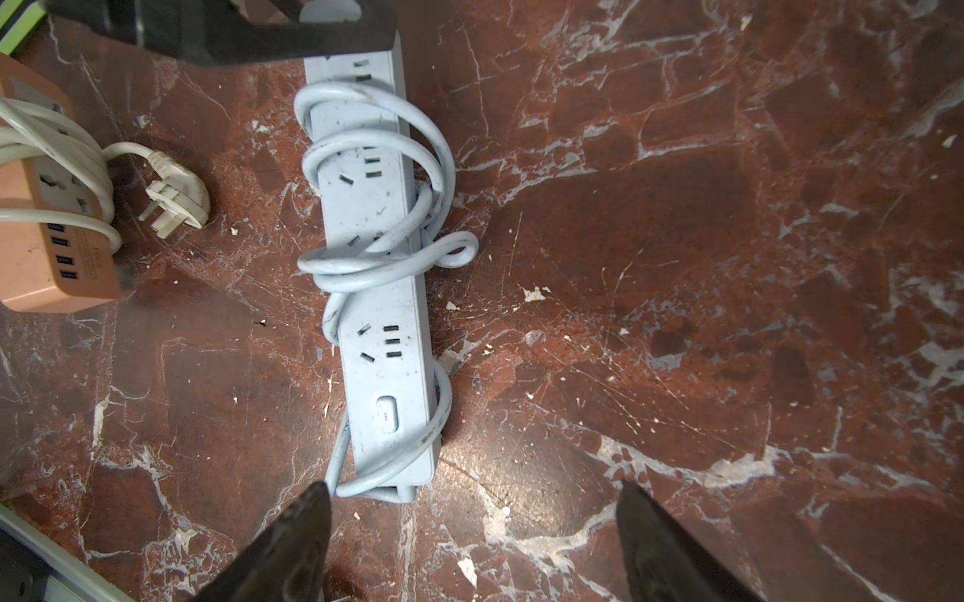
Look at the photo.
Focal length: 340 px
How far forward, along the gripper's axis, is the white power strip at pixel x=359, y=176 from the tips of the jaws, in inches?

4.4 in

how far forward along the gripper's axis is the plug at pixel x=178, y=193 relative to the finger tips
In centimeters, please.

18.1 cm

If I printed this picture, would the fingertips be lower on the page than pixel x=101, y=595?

no

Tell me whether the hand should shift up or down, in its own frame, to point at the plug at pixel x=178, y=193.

up

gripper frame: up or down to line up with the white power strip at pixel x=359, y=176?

up

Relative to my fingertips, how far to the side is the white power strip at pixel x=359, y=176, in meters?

left: 0.056 m

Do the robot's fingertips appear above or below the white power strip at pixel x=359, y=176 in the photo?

below

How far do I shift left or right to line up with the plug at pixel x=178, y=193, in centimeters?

left: 20.8 cm

